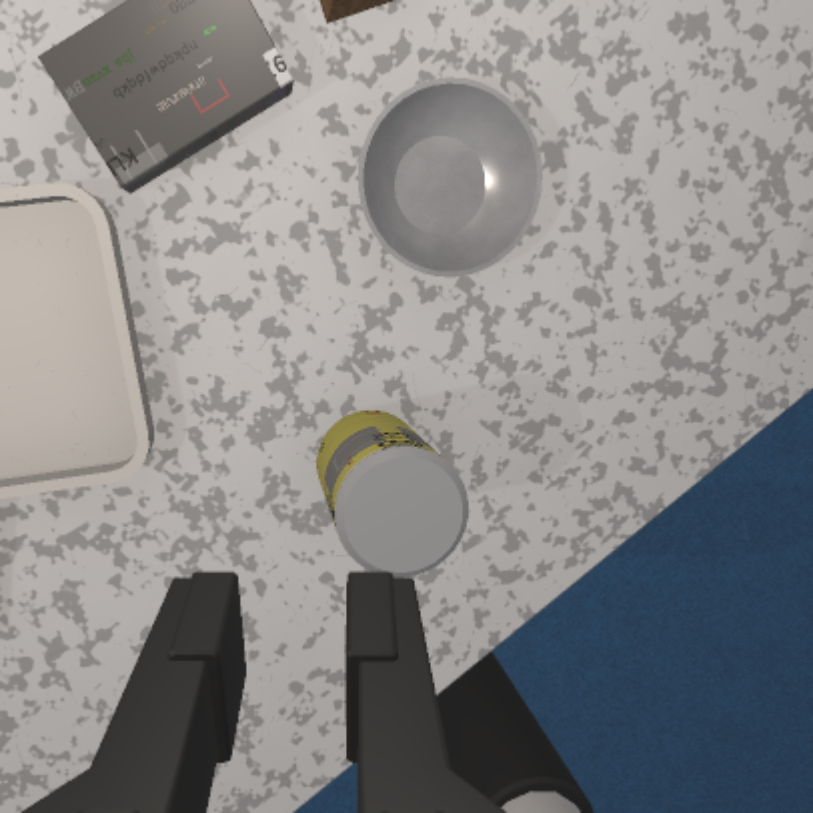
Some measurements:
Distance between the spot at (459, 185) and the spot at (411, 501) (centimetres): 20.2
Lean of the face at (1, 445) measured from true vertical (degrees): 90
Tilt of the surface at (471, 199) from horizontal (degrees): 1
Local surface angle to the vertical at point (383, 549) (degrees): 90
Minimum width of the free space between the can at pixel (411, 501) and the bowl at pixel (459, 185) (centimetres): 8.4
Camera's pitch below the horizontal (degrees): 76
